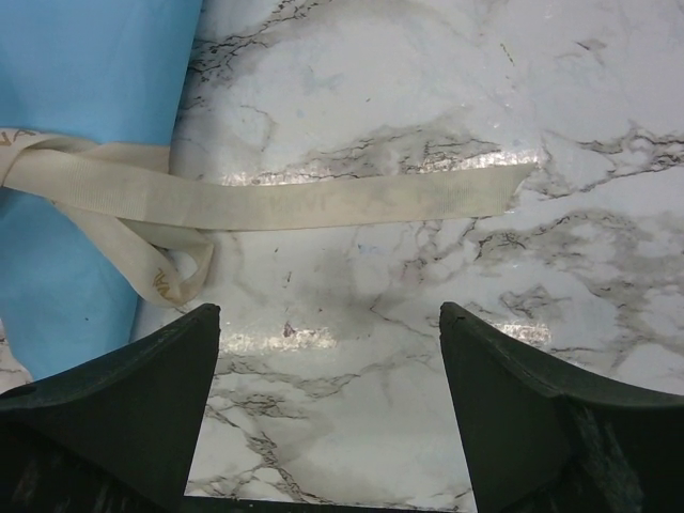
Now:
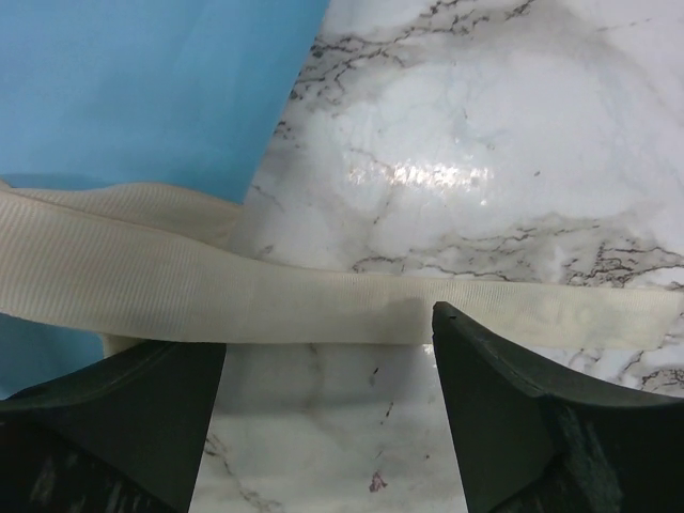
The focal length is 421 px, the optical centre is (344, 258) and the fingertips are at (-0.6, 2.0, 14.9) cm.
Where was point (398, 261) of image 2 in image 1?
[280, 174]
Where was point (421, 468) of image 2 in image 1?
[317, 319]
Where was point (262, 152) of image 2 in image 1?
[179, 114]
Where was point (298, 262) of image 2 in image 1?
[218, 182]
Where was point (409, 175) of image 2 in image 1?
[280, 117]
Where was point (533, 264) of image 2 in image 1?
[376, 164]
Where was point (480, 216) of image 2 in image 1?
[331, 136]
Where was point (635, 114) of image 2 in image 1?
[436, 45]
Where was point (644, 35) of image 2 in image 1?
out of view
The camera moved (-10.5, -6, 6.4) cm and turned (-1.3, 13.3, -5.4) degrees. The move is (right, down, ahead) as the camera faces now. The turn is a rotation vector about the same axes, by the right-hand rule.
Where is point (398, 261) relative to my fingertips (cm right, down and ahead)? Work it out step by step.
Same point in image 1: (280, 174)
Lens distortion: small
Without the rotation = (280, 174) rotated by (1.3, -13.3, 5.4) degrees = (183, 147)
Shift in x = 183 - 398 = -215 px
Pixels from centre = 183 - 344 = -161 px
Depth = (focal length × move right - pixels from centre × move ahead) / shift = (421 × (-10.5) - (-161) × 6.4) / (-215) = (-4420.5 - (-1030.4)) / (-215) = -3390.1 / (-215) = 15.8 cm
Right of the camera = (x - centre x) × depth / focal length = (398 - 344) × 15.8 / 421 = 2.0 cm
Down from the camera = (y - centre y) × depth / focal length = (261 - 258) × 15.8 / 421 = 0.1 cm
Offset = (right, down, depth) - fingertips = (2.0, 0.1, 15.8) - (-0.6, 2.0, 14.9) = (2.6, -1.9, 0.9) cm
Between the fingers? no
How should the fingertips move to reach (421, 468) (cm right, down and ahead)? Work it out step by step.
Same point in image 1: (317, 319)
Lens distortion: small
Without the rotation = (317, 319) rotated by (1.3, -13.3, 5.4) degrees = (210, 304)
Shift in x = 210 - 421 = -211 px
Pixels from centre = 210 - 344 = -134 px
Depth = (focal length × move right - pixels from centre × move ahead) / shift = (421 × (-10.5) - (-134) × 6.4) / (-211) = (-4420.5 - (-857.6)) / (-211) = -3562.9 / (-211) = 16.9 cm
Right of the camera = (x - centre x) × depth / focal length = (421 - 344) × 16.9 / 421 = 3.1 cm
Down from the camera = (y - centre y) × depth / focal length = (468 - 258) × 16.9 / 421 = 8.4 cm
Offset = (right, down, depth) - fingertips = (3.1, 8.4, 16.9) - (-0.6, 2.0, 14.9) = (3.7, 6.4, 2.0) cm
Between the fingers? no
